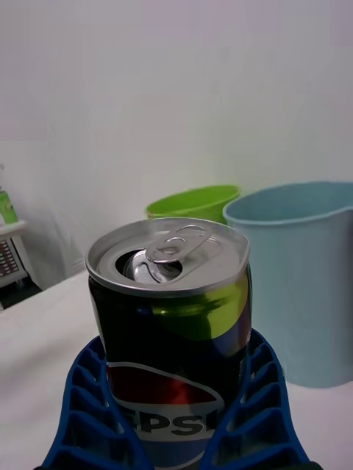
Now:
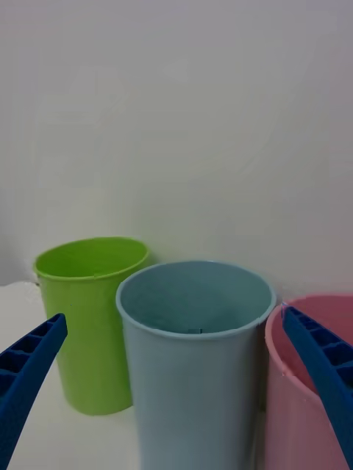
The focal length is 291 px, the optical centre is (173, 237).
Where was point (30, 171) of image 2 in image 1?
[121, 150]
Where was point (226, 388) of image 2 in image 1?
[336, 266]
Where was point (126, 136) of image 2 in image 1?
[206, 91]
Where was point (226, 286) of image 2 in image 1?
[320, 200]
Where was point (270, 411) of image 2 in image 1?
out of view
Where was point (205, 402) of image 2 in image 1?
[318, 281]
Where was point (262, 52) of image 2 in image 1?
out of view
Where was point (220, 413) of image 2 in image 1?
[332, 291]
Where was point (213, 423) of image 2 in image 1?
[327, 301]
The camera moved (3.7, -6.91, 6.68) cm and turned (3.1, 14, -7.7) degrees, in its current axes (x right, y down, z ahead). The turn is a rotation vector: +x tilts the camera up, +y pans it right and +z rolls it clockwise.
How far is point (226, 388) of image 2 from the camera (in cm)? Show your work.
Same point in image 1: (336, 266)
Lens distortion: small
With the camera's turn undone = (336, 266) rotated by (-3.1, -14, 7.7) degrees = (248, 294)
Parallax in y = 294 - 388 = -94 px
Pixels from centre = 294 - 237 = 57 px
Depth = (focal length · move down - pixels from centre · move ahead) / parallax = (291 · (-6.91) - 57 · 6.68) / (-94) = (-2010.81 - 380.76) / (-94) = -2391.57 / (-94) = 25.4 cm
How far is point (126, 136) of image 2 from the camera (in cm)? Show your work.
Same point in image 1: (206, 91)
Lens distortion: small
With the camera's turn undone = (206, 91) rotated by (-3.1, -14, 7.7) degrees = (153, 112)
Parallax in x = 153 - 126 = 27 px
Pixels from centre = 153 - 173 = -20 px
Depth = (focal length · move right - pixels from centre · move ahead) / parallax = (291 · 3.7 - (-20) · 6.68) / 27 = (1076.7 - (-133.6)) / 27 = 1210.3 / 27 = 44.8 cm
